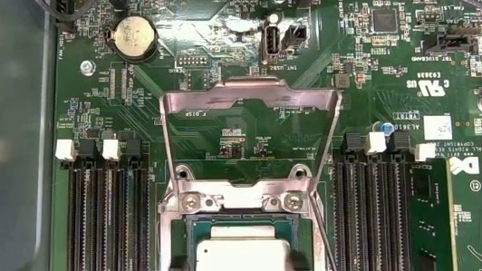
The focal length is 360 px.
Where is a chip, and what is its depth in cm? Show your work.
Position in the image: (384, 17)
Endpoints: (372, 20), (396, 20)
Size in pixels = 396 - 372 = 24 px
Physical size ~ 1.2 cm
Distance from the camera = focal length * physical size / size in pixels = 360 * 1.2 / 24 = 18.0 cm
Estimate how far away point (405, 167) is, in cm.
16.1
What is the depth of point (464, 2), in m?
0.17
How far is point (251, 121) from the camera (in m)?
0.17
